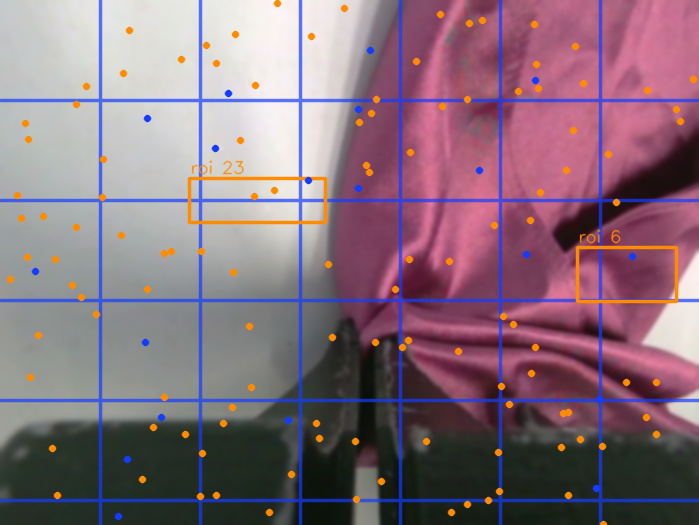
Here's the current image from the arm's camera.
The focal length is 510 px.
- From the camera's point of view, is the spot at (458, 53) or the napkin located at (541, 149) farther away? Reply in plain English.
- That's the napkin located at (541, 149).
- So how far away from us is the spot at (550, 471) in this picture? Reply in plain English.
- Roughly 3.2 cm.
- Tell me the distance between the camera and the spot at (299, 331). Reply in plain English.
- Estimated at 15.4 cm.
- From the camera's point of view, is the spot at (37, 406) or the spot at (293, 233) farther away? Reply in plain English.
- I think the spot at (293, 233).
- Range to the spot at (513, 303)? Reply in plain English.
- Looks like 16.2 cm.
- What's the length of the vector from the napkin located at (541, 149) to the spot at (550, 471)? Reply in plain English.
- About 15.7 cm, straight-line.
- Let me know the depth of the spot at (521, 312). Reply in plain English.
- About 16.3 cm.
